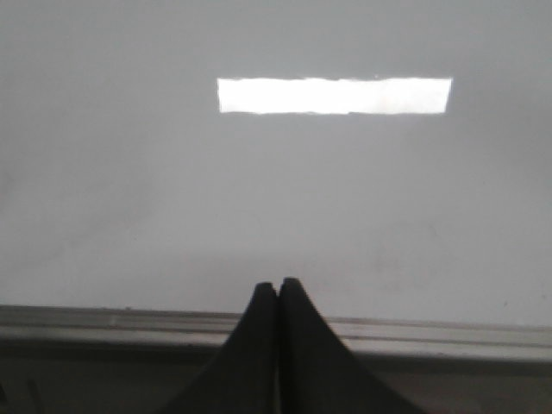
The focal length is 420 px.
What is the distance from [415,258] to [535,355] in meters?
0.078

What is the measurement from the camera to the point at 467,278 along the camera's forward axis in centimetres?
24.1

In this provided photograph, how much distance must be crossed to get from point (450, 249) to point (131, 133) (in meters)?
0.206

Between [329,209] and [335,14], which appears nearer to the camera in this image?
[329,209]

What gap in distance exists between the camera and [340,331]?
233mm

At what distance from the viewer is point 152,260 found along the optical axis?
24.7cm

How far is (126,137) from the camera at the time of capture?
10.50 inches

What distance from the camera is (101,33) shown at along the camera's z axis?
285 millimetres

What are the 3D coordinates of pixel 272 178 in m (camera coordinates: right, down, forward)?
(-0.005, -0.012, 0.258)

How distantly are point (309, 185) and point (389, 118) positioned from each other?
6.8cm

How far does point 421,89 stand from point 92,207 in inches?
8.56

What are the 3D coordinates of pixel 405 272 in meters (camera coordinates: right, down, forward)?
(0.072, 0.042, 0.242)

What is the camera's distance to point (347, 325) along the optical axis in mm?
235

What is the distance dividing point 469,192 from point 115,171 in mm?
215

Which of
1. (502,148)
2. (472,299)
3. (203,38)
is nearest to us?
(472,299)

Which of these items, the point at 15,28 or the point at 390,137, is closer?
the point at 390,137

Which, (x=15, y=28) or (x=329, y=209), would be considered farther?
(x=15, y=28)

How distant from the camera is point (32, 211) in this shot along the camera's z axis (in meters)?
0.256

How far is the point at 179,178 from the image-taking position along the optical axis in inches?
10.21

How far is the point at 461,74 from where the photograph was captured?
0.898 feet

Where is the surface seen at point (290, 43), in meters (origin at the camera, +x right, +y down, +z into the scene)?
(0.007, -0.103, 0.282)

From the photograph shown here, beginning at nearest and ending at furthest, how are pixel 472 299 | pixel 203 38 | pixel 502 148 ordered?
pixel 472 299
pixel 502 148
pixel 203 38

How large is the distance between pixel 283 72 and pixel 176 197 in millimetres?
106
